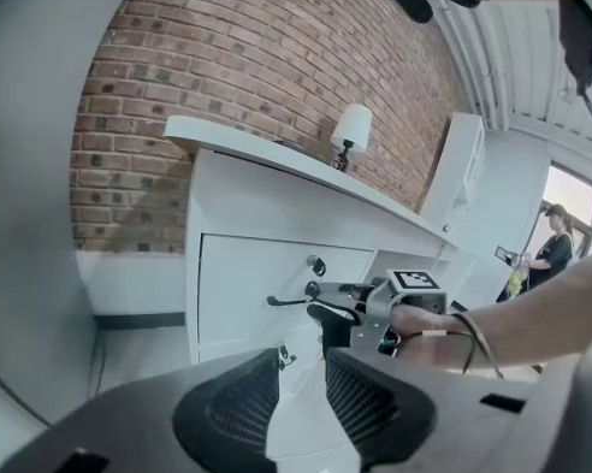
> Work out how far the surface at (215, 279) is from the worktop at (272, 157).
The surface at (215, 279) and the worktop at (272, 157) sit about 0.148 meters from each other.
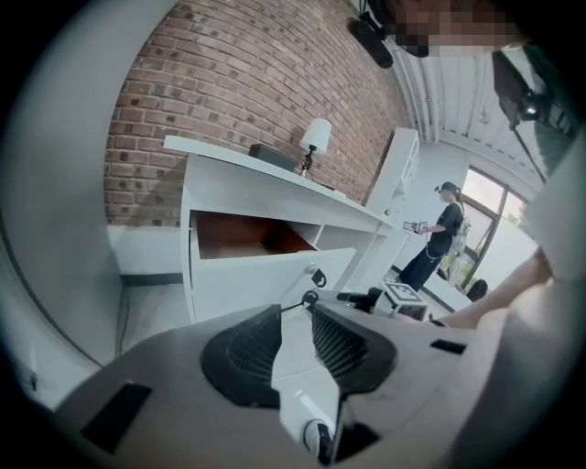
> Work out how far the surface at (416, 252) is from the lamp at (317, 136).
The surface at (416, 252) and the lamp at (317, 136) sit about 2.553 meters from each other.
